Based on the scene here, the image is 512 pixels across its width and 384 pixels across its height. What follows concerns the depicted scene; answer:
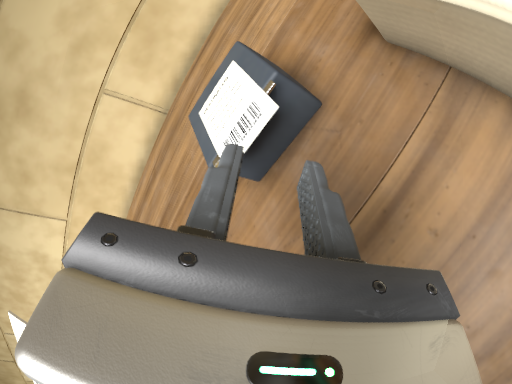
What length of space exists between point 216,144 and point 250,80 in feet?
0.237

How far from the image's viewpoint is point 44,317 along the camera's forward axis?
0.118ft

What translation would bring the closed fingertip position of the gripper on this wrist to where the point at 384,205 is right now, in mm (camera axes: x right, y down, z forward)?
(97, 25, 48)

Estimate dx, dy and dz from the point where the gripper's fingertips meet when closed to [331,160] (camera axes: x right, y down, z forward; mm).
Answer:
(64, -16, 95)

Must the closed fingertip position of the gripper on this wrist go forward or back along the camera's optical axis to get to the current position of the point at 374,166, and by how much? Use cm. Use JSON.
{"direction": "forward", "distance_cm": 6.0}

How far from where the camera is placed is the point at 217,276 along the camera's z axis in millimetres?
57

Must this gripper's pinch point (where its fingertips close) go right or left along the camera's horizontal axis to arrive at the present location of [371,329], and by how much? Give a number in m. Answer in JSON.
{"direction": "right", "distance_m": 0.018}

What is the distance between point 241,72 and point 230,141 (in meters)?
0.077

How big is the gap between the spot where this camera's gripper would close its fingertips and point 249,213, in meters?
0.174

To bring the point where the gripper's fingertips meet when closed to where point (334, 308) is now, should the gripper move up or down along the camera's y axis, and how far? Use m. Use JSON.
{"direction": "down", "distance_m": 0.041}

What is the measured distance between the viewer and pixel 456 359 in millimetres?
44

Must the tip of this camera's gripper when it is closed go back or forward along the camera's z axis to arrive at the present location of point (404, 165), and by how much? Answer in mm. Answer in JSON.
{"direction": "forward", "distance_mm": 39}

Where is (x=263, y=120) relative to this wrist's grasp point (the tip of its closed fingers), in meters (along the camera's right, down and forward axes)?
(-0.003, -0.045, 0.062)

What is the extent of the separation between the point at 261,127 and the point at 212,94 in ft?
0.363

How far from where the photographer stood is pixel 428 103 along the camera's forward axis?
0.589ft

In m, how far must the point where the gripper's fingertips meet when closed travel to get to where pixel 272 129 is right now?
0.121

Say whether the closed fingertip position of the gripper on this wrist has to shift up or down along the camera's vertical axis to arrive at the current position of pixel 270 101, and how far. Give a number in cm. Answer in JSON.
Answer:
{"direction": "up", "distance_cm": 6.2}

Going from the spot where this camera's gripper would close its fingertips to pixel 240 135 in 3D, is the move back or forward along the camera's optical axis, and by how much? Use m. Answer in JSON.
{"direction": "forward", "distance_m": 0.082}

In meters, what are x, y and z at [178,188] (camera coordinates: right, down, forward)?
(-0.145, -0.007, 0.480)

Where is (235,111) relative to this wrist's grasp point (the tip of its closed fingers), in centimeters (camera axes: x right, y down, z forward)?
(-2.9, -6.4, 9.5)
